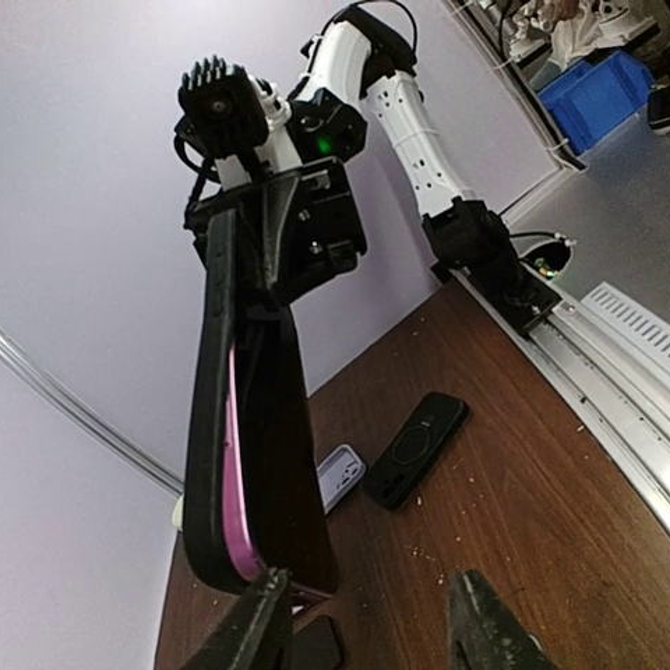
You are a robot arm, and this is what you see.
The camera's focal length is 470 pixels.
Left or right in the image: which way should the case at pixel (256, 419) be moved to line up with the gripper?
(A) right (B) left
(A) right
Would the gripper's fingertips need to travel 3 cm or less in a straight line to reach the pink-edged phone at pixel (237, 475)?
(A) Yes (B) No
(B) No
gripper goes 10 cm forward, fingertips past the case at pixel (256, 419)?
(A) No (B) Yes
(B) Yes
